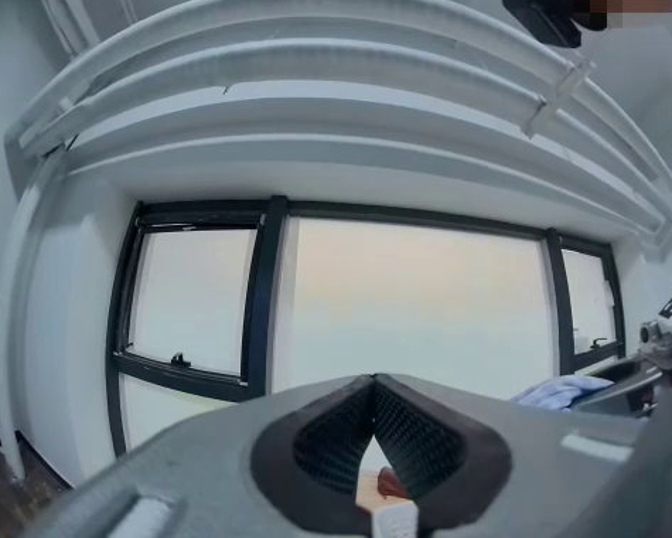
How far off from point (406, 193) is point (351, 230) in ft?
1.06

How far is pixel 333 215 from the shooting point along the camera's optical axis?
1.05 meters

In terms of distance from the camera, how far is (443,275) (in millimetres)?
978

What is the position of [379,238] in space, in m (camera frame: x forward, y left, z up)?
(1.042, -0.216, 0.154)

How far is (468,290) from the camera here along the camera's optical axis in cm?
95.1

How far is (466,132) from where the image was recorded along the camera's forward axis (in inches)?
28.75

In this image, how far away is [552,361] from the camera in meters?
0.81

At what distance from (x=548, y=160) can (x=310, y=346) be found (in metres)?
1.52

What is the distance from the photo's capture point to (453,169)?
2.475ft

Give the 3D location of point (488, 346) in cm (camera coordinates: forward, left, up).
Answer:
(87.1, -76.3, -39.7)

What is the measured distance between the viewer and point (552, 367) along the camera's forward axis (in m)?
0.80

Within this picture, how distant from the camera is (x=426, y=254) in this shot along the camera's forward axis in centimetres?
101.2

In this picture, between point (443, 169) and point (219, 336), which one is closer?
point (443, 169)

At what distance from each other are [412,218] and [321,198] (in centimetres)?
45.6

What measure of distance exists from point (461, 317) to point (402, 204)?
63.9 cm

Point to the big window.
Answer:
(412, 305)

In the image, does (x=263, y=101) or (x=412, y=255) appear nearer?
(x=263, y=101)
